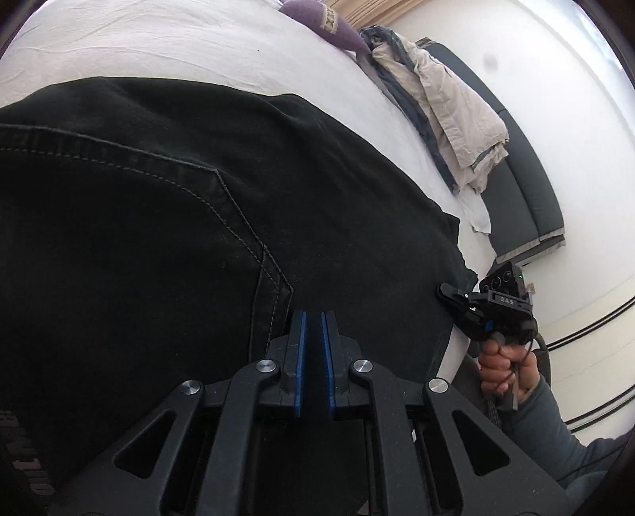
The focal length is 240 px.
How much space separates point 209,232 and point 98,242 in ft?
0.156

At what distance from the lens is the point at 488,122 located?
82.6 cm

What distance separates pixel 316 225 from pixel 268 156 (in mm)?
53

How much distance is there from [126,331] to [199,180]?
67 millimetres

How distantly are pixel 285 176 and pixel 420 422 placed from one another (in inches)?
5.50

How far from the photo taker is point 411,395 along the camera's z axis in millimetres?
66

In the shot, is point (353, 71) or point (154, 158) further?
point (353, 71)

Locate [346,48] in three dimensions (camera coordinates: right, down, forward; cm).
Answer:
(15.8, -87.9, 76.3)

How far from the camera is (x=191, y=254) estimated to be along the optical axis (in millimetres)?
91

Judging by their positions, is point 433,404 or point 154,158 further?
point 154,158

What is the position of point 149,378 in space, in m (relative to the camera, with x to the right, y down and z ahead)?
(-0.058, 0.045, 0.068)

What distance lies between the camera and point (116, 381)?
5.9cm

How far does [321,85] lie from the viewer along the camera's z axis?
360 millimetres

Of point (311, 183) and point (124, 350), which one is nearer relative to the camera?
point (124, 350)

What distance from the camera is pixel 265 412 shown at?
6.3 centimetres

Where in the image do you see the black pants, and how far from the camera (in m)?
(166, 237), 0.083 m

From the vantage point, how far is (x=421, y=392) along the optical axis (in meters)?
0.065

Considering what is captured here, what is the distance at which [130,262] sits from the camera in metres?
0.071
